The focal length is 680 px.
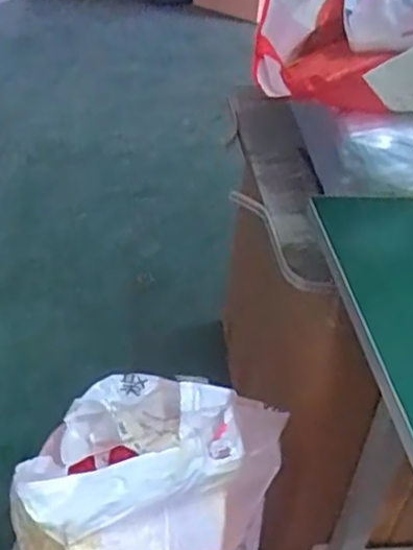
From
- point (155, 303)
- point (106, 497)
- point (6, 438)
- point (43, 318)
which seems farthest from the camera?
point (155, 303)

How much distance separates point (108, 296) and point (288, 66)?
125.7 cm

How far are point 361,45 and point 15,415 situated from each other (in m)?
1.099

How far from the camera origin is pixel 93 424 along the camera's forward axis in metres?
0.972

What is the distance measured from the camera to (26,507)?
2.341ft

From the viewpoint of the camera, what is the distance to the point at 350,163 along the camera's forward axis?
0.782 meters

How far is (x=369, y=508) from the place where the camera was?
1.052 metres

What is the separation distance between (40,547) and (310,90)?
59.0 centimetres

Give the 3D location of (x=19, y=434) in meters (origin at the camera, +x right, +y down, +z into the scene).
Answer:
(-0.404, 0.344, 1.447)

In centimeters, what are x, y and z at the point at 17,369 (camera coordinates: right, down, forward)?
(-46.4, 23.3, 164.9)

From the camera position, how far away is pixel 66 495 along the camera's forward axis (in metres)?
0.724

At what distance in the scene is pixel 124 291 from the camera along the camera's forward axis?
208.6 centimetres

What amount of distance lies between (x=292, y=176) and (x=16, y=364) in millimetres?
936

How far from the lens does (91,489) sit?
726 mm

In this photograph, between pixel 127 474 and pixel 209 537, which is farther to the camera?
pixel 209 537

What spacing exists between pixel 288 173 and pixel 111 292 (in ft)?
3.578

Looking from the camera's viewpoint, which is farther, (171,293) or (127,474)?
(171,293)

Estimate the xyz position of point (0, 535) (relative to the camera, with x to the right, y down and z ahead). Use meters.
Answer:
(-0.389, 0.492, 1.263)

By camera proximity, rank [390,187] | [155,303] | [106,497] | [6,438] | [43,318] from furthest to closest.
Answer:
1. [155,303]
2. [43,318]
3. [6,438]
4. [390,187]
5. [106,497]

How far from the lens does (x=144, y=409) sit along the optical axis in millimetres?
1022

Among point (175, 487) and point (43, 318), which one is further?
point (43, 318)

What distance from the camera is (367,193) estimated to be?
0.807m

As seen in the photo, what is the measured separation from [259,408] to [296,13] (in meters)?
0.535
